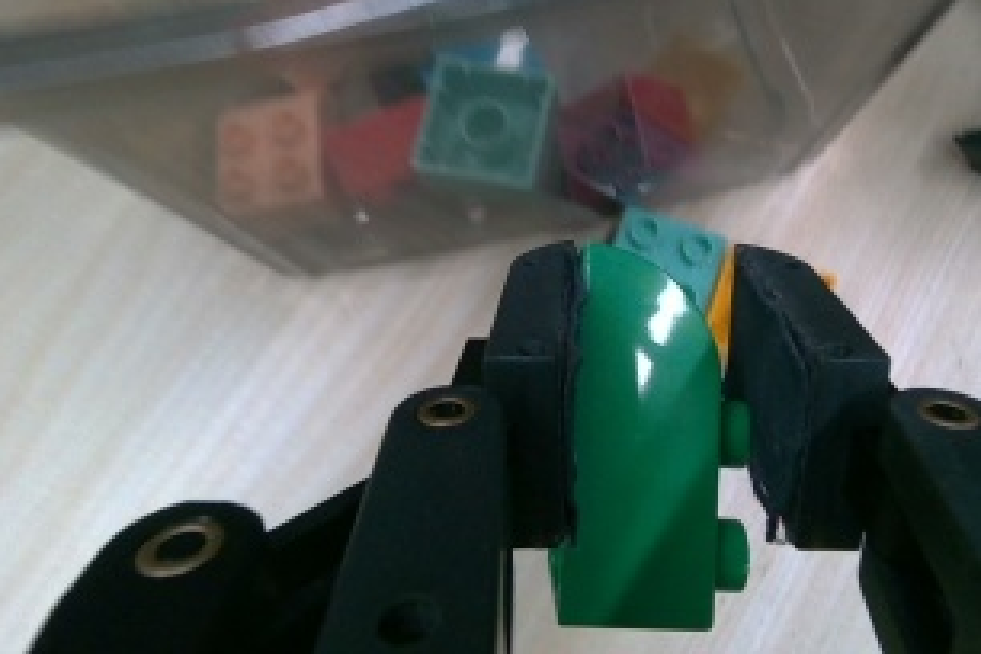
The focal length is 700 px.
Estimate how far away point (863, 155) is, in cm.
24.2
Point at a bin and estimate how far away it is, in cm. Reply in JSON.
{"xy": [447, 123], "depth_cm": 14.7}
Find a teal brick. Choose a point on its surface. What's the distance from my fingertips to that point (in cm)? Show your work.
Where the fingertips would meet: pixel (655, 315), depth ≈ 11.4 cm
Teal brick: pixel (671, 248), depth ≈ 20.6 cm
Ahead = object depth - fingertip depth = 20.6 - 11.4 = 9.2 cm
Right of the fingertips ≈ 1.3 cm
Down from the fingertips ≈ -1.4 cm
Total distance = sqrt(ahead^2 + right^2 + down^2) = sqrt(9.2^2 + 1.3^2 + (-1.4)^2) = 9.4 cm
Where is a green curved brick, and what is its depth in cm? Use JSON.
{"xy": [642, 431], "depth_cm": 9.0}
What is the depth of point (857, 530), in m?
0.079
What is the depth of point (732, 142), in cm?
19.2
